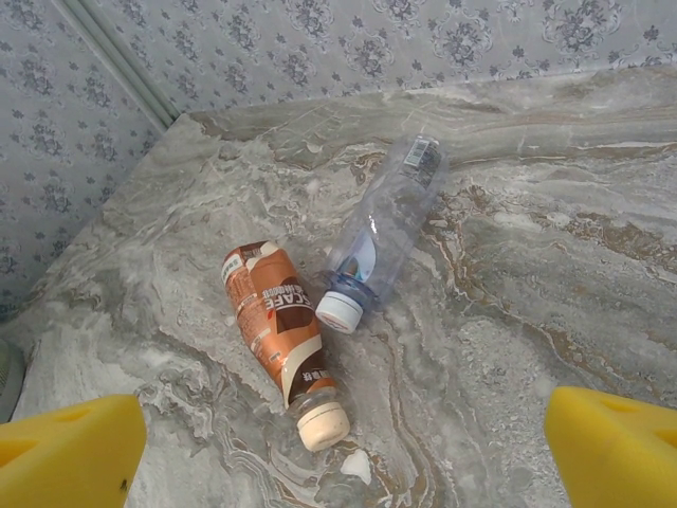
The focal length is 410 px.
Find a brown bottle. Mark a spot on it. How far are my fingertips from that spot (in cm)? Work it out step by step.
Where the fingertips would meet: pixel (344, 410), depth ≈ 9.3 cm
Brown bottle: pixel (277, 323), depth ≈ 29.1 cm
Ahead = object depth − fingertip depth = 29.1 − 9.3 = 19.8 cm
Right of the fingertips ≈ -4.5 cm
Down from the fingertips ≈ 1.3 cm
Distance = √(ahead² + right² + down²) = √(19.8² + (-4.5)² + 1.3²) = 20.3 cm
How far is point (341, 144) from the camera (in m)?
0.49
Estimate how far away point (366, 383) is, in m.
0.30
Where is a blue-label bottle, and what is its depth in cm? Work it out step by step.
Location: (386, 228)
Edge pixels: (351, 216), (410, 248)
Span in the image = √((410 − 351)² + (248 − 216)²) = 67 px
Physical span ≈ 5.6 cm
Distance from the camera = focal length × physical span / span in the image = 410 × 5.6 / 67 = 34.3 cm
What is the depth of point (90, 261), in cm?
53.6
